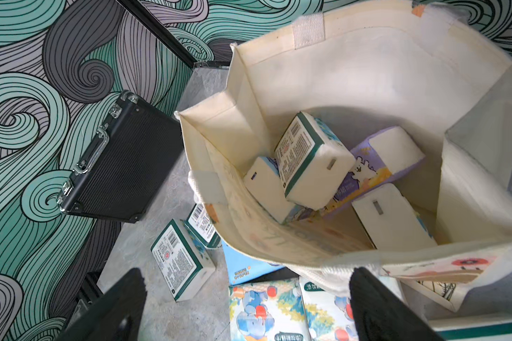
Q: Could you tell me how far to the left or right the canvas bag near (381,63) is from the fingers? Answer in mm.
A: right by 176mm
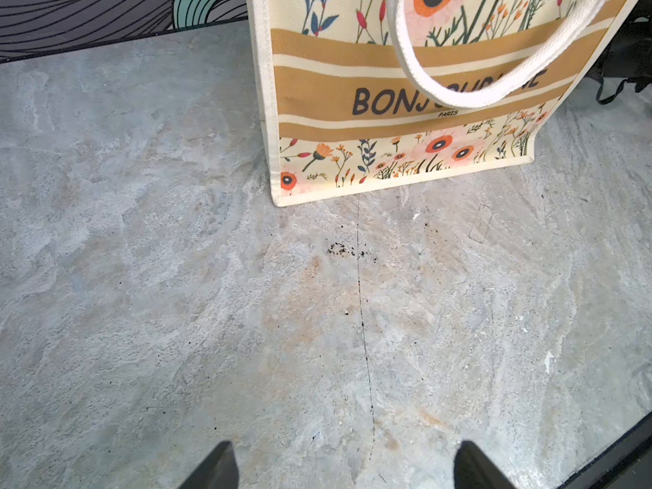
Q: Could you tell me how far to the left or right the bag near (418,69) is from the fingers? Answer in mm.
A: right by 51mm
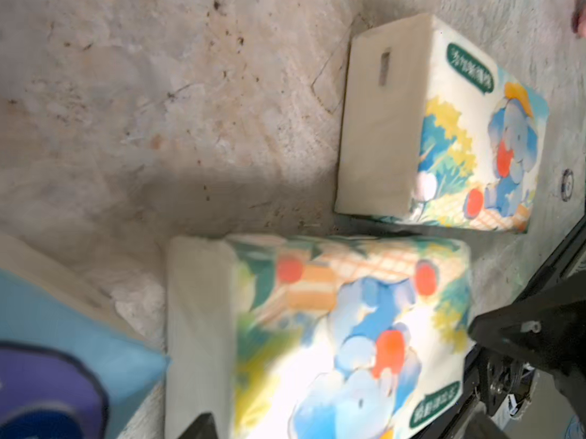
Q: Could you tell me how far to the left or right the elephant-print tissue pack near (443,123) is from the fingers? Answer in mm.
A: right by 46mm
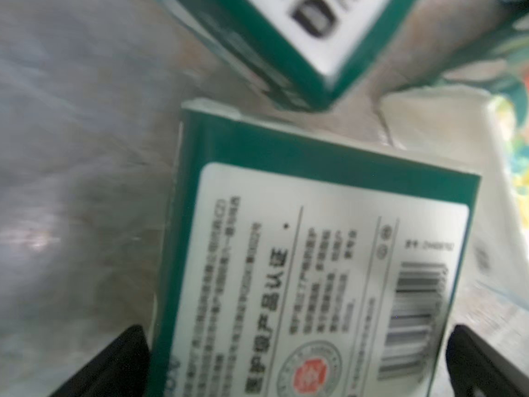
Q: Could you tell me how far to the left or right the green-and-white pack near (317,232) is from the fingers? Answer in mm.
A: right by 4mm
